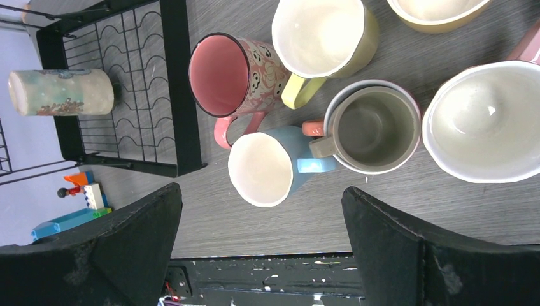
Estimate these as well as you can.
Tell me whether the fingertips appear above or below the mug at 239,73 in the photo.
Below.
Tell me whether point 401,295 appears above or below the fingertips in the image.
Below.
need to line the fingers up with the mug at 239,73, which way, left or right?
Left.
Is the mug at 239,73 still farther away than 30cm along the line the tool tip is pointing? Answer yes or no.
no
